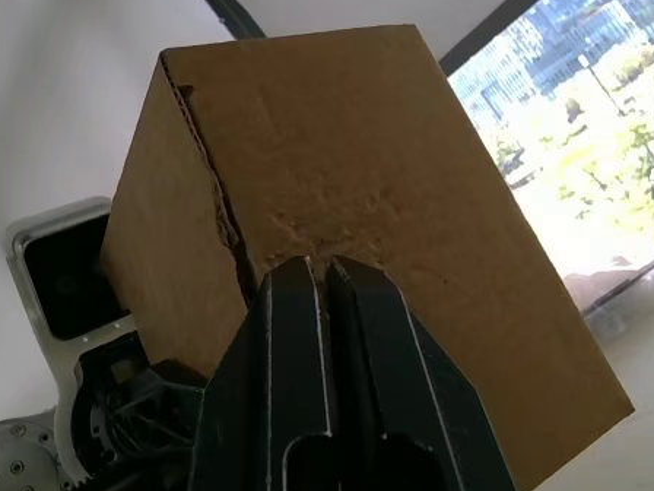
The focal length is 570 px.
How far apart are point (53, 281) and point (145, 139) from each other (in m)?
0.09

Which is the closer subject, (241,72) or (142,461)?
(241,72)

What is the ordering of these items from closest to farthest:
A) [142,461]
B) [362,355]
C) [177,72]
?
[362,355] < [177,72] < [142,461]

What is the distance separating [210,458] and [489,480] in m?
0.03

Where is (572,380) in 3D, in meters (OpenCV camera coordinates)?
(0.051, 0.028, 0.124)

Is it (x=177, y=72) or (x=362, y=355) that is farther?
(x=177, y=72)

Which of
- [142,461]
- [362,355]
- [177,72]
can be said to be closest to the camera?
[362,355]

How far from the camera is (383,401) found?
65mm

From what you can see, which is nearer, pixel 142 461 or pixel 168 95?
pixel 168 95

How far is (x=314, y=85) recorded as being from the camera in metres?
0.12

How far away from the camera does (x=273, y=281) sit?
8.5 cm

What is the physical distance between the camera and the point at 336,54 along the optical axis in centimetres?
12.9

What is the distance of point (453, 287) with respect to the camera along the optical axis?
0.12 meters

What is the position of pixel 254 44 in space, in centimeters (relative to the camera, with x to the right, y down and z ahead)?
(-1.6, -4.3, 12.1)

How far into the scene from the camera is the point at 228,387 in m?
0.07

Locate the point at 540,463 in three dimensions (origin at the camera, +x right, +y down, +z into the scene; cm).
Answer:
(4.0, 4.1, 11.1)

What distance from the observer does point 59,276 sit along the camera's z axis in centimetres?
19.3

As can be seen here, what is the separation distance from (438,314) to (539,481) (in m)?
0.04

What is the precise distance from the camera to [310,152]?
0.384 ft

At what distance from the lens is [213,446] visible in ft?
0.20

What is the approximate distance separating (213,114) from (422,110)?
2.03 inches
